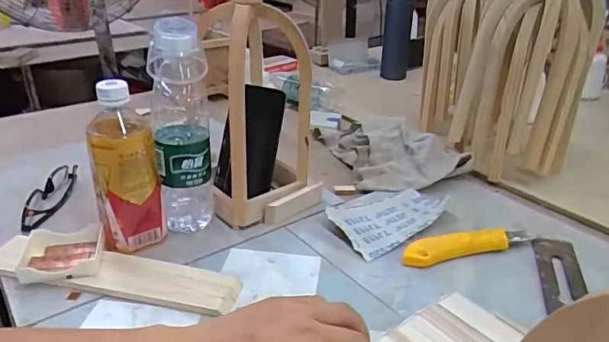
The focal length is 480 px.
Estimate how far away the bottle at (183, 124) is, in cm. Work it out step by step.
Endpoints: (174, 16), (185, 232)
True size ≈ 24.6 cm
Size in the image = sqrt((185 - 174)^2 + (232 - 16)^2) = 216 px
Depth = focal length * true size / size in the image = 480 * 24.6 / 216 = 54.7 cm
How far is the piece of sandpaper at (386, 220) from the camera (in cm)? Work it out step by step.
Endpoints: (342, 231), (447, 197)
True size ≈ 14.3 cm
Size in the image = sqrt((447 - 342)^2 + (231 - 197)^2) = 110 px
Depth = focal length * true size / size in the image = 480 * 14.3 / 110 = 62.4 cm
